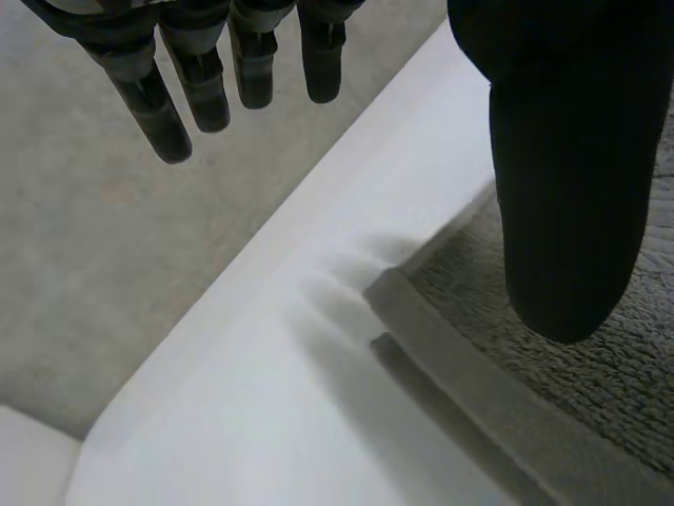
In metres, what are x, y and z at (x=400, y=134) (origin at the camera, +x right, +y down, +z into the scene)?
(0.063, -0.124, 0.418)

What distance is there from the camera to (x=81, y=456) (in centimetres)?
43.9

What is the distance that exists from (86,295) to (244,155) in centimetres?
24.8

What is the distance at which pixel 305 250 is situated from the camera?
1.288ft

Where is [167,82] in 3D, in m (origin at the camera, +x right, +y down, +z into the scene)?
(-0.192, -0.197, 0.464)

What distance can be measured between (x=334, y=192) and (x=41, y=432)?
0.418m

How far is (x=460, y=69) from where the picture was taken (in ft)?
1.397

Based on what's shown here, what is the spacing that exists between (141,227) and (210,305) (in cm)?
12.3

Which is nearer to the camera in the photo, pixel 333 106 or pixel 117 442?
pixel 117 442

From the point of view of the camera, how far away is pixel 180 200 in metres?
0.495

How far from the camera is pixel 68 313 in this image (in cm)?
47.2

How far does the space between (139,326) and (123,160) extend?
19.7cm

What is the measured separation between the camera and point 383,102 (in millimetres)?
525

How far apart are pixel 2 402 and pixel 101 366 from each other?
103 mm

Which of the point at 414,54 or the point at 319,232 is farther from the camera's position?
the point at 414,54

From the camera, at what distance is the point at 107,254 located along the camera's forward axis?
18.70 inches

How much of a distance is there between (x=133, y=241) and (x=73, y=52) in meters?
0.207

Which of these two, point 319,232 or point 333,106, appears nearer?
point 319,232

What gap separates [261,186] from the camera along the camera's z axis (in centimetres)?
52.9

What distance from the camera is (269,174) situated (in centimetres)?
52.9

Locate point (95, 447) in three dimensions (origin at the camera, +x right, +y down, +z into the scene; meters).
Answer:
(-0.254, 0.200, 0.429)
